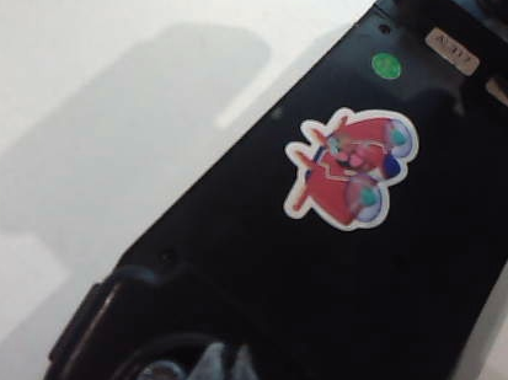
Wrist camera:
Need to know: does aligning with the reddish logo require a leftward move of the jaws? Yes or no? no
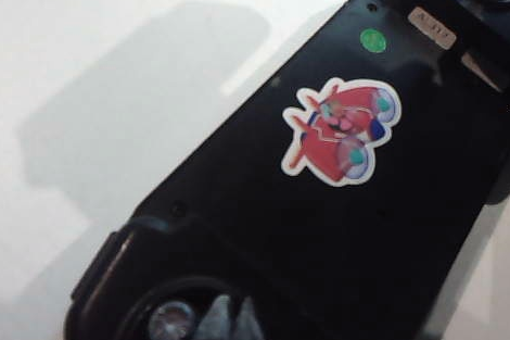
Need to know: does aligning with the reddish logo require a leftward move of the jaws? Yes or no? no
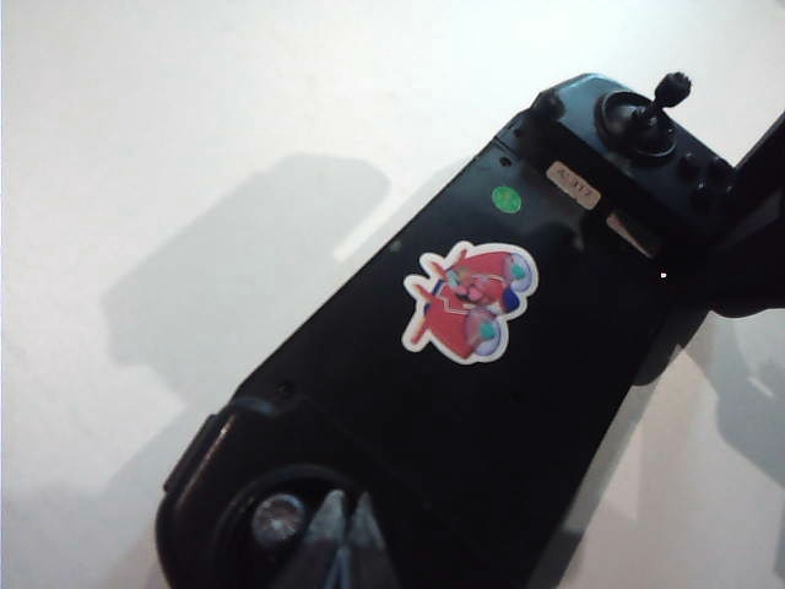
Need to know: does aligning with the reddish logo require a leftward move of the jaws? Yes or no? no
